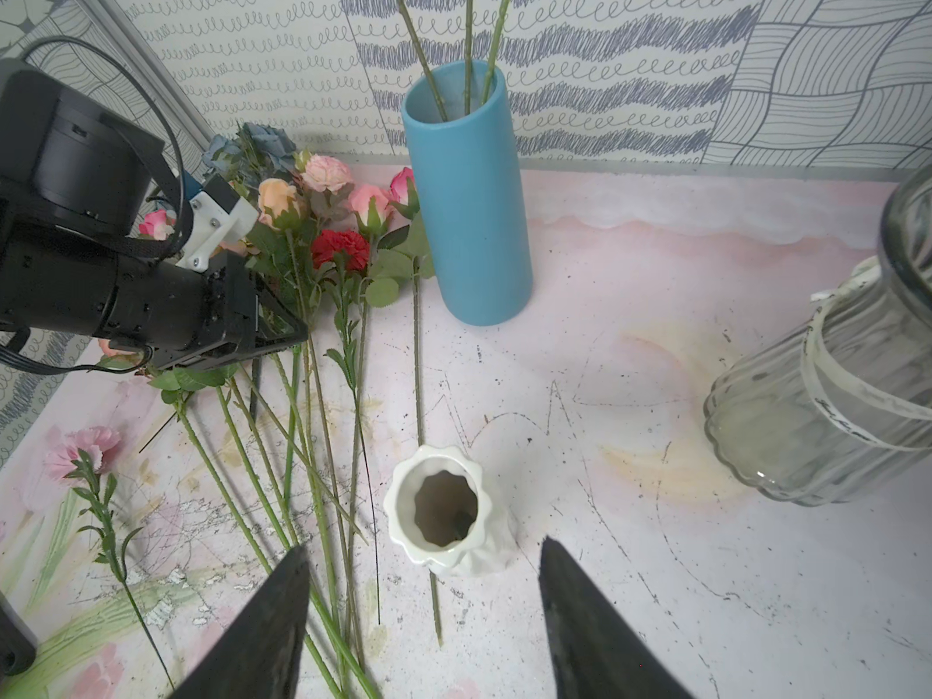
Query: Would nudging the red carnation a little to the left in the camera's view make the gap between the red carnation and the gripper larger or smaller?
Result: larger
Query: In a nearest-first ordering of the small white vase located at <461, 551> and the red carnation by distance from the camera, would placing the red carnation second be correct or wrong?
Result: correct
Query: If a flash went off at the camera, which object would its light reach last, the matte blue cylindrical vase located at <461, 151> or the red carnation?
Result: the red carnation
